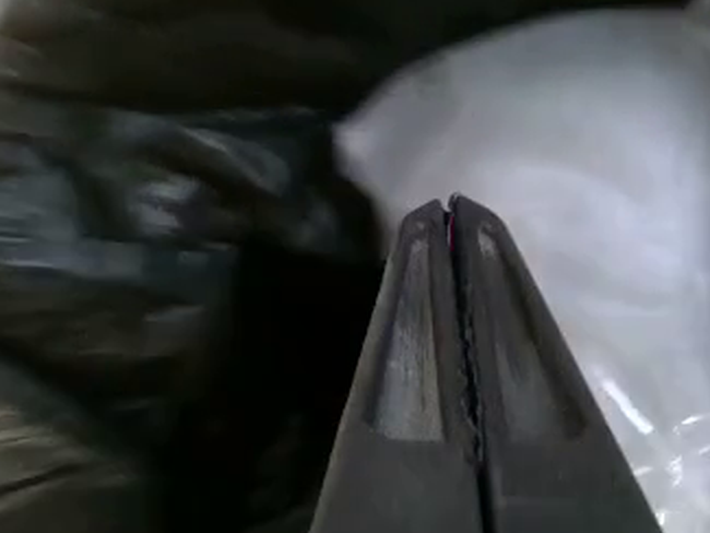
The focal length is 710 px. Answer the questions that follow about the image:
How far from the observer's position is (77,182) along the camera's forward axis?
5.37 inches

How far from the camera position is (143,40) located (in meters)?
0.131

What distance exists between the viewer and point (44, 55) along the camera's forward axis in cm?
13.1

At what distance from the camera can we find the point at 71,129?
13.5 cm

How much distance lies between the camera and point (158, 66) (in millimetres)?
134

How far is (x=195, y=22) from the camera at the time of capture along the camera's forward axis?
131 millimetres
